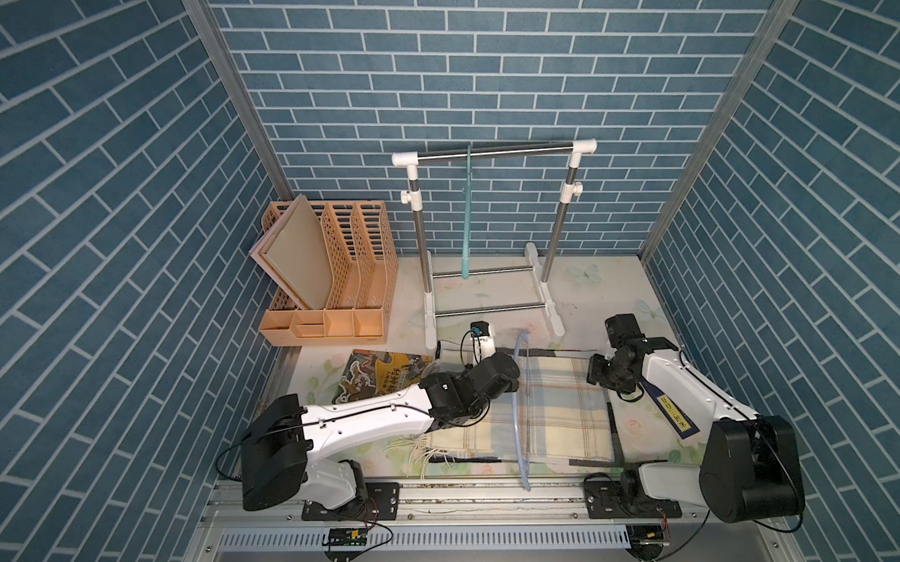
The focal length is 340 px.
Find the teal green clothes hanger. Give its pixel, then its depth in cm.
(465, 267), 74.3 cm
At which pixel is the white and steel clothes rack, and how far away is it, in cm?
(451, 292), 113.9 cm
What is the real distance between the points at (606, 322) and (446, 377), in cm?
39.3
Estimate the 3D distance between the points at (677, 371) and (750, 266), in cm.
45.0
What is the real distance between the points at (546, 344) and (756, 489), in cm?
59.9
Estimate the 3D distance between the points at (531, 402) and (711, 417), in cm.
45.2
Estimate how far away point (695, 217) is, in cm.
100.5
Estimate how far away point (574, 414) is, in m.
0.86
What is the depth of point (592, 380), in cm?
79.7
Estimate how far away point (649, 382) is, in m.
0.61
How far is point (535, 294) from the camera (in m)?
1.13
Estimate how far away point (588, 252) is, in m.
1.27
